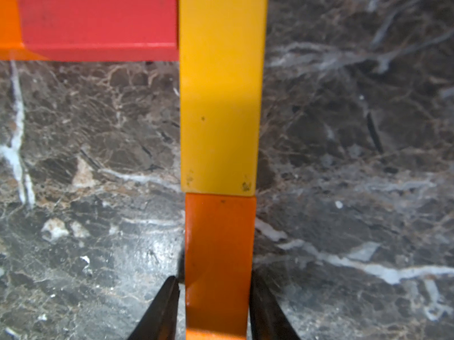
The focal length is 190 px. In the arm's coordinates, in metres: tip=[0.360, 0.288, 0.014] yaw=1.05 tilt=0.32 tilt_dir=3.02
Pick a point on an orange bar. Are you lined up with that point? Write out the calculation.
Orange bar: at (220, 250)
Where the gripper would land: (213, 283)
Gap right in the picture ~ 0.004 m
Gap up in the picture ~ 0.023 m
Picture right, in the arm's axes = (cos(yaw), sin(yaw)) = (cos(1.05), sin(1.05)) = (0.498, 0.867)
Picture up, in the arm's axes = (-sin(yaw), cos(yaw)) = (-0.867, 0.498)
Move = gap right * picture right + gap up * picture up = 0.004 * (0.498, 0.867) + 0.023 * (-0.867, 0.498) = (-0.018, 0.015) m
Target = tip + move = (0.360, 0.288) + (-0.018, 0.015) = (0.342, 0.303) m
Distance to move = sqrt((-0.018)**2 + 0.015**2) = 0.023 m
Lined up (within 0.02 m)? 0.023 >= 0.02, so no
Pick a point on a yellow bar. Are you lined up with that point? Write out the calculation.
Yellow bar: at (221, 102)
Where the gripper would land: (213, 283)
Gap right in the picture ~ 0.004 m
Gap up in the picture ~ 0.077 m
Picture right, in the arm's axes = (cos(yaw), sin(yaw)) = (cos(1.05), sin(1.05)) = (0.498, 0.867)
Picture up, in the arm's axes = (-sin(yaw), cos(yaw)) = (-0.867, 0.498)
Move = gap right * picture right + gap up * picture up = 0.004 * (0.498, 0.867) + 0.077 * (-0.867, 0.498) = (-0.065, 0.042) m
Target = tip + move = (0.360, 0.288) + (-0.065, 0.042) = (0.295, 0.330) m
Distance to move = sqrt((-0.065)**2 + 0.042**2) = 0.077 m
Lined up (within 0.02 m)? 0.077 >= 0.02, so no
